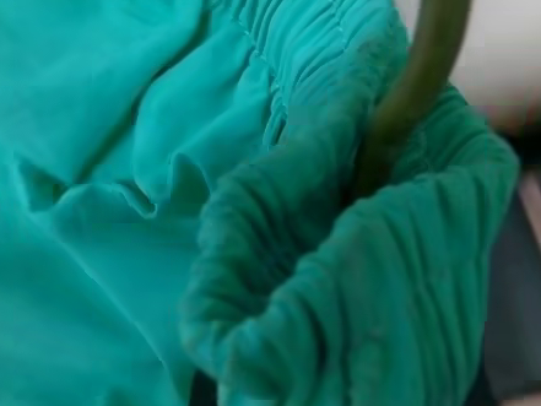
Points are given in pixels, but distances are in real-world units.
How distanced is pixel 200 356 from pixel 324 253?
0.74 inches

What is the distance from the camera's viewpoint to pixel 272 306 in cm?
6.2

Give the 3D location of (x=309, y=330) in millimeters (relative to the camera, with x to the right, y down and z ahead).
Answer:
(5, 16, 62)

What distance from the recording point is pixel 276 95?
3.84 inches

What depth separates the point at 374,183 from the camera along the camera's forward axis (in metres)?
0.067

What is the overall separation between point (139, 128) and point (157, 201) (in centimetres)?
2.3

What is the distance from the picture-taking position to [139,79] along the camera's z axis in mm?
102

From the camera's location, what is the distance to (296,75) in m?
0.091

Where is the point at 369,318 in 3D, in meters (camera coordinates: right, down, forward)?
(0.013, 0.015, 0.061)

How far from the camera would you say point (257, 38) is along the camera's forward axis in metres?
0.101

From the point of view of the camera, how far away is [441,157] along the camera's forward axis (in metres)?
0.065

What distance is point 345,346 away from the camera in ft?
0.226

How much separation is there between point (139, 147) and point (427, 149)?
0.186 ft

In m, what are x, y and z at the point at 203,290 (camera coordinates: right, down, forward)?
(-0.008, 0.010, 0.055)

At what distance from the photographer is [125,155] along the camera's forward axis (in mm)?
101

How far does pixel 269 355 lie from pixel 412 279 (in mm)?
21
